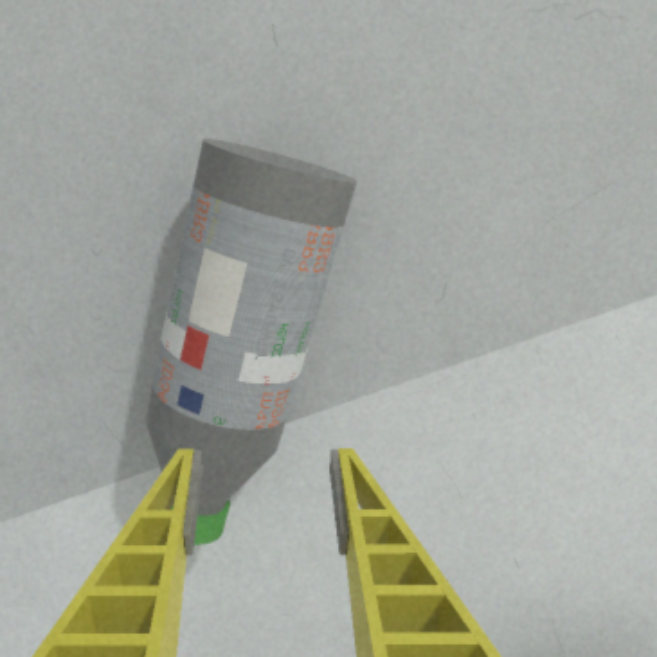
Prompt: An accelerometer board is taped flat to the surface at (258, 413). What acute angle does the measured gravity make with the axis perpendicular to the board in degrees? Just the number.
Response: 39

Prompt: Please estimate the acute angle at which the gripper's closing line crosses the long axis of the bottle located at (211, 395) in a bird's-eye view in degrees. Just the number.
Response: 75

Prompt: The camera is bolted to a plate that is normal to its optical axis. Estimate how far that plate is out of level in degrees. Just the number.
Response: 16

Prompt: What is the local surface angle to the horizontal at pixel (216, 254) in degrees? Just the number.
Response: 22

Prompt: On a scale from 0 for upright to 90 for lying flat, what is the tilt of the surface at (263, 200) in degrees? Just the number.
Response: 88

